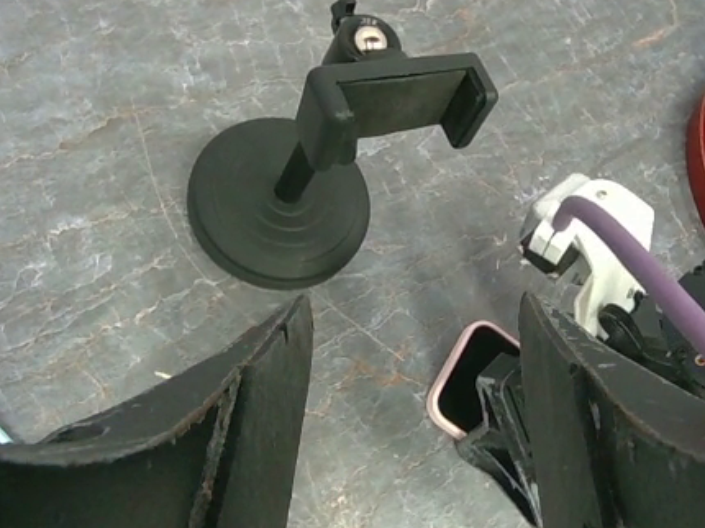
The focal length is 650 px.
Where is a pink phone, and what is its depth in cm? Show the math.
Location: (454, 409)
Edges: (443, 428), (499, 326)
Apparent span = √((499 − 443)² + (428 − 326)²) = 116 px
Physical span ≈ 7.8 cm
Distance from the camera = focal length × physical span ÷ apparent span = 650 × 7.8 ÷ 116 = 43.7 cm
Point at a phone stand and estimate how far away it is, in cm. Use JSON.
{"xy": [276, 187], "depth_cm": 38.2}
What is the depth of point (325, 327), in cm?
39.1
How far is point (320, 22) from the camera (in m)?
0.469
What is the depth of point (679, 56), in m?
0.634
